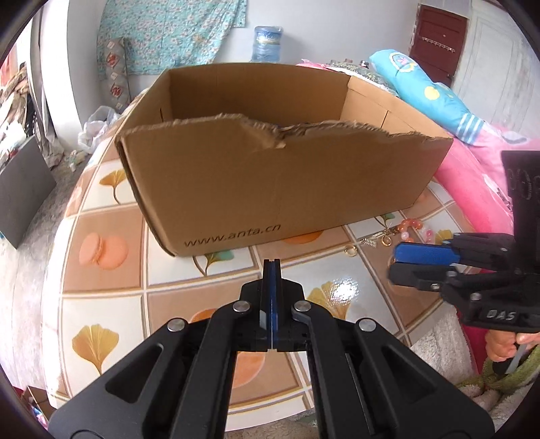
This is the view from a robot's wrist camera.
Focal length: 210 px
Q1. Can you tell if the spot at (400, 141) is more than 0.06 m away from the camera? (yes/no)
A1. Yes.

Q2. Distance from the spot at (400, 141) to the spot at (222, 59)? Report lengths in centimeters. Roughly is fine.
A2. 206

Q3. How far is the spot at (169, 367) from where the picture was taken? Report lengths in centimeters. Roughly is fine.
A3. 4

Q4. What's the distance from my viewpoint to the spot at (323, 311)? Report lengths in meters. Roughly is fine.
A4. 0.07

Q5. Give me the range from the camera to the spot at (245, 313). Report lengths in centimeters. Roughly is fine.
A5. 8

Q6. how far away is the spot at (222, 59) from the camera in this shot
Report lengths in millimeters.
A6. 1515

